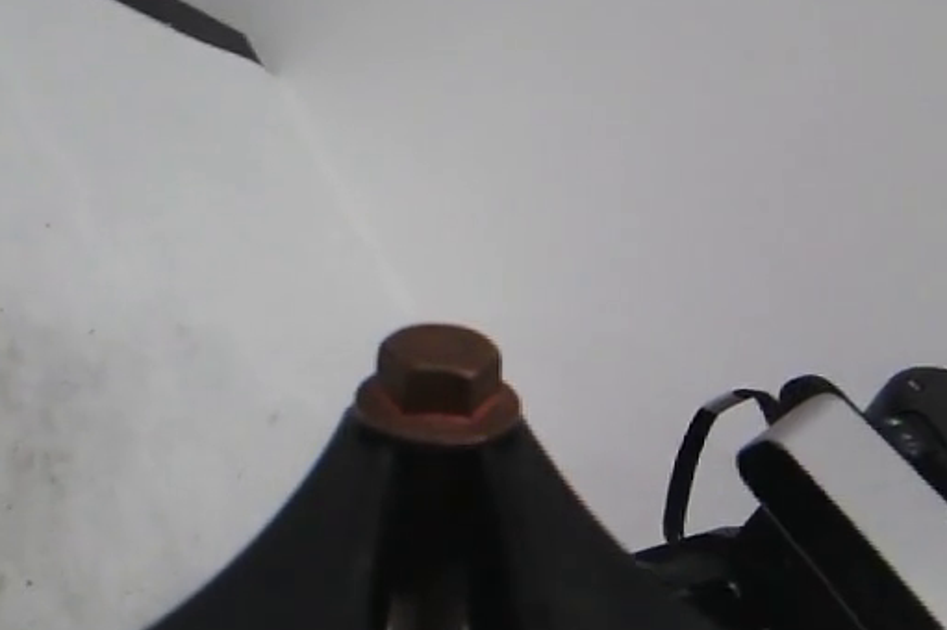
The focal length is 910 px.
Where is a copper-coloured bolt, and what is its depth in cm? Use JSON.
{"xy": [436, 391], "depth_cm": 10.9}
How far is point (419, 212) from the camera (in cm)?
82.2
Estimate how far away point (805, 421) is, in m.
0.21
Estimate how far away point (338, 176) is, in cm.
85.2
